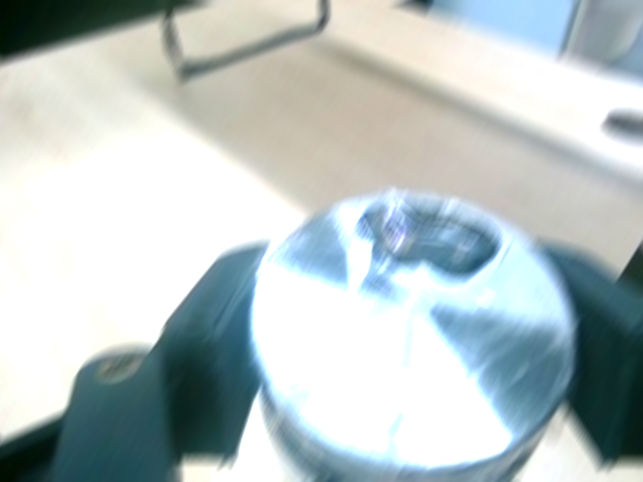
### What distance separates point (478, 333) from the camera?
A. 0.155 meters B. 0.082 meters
B

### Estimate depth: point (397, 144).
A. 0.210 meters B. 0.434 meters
B

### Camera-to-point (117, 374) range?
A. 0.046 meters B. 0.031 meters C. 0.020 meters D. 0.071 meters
D

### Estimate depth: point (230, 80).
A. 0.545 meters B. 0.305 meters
A

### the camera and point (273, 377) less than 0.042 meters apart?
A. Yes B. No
B

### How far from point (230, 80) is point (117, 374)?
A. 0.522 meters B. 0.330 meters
A

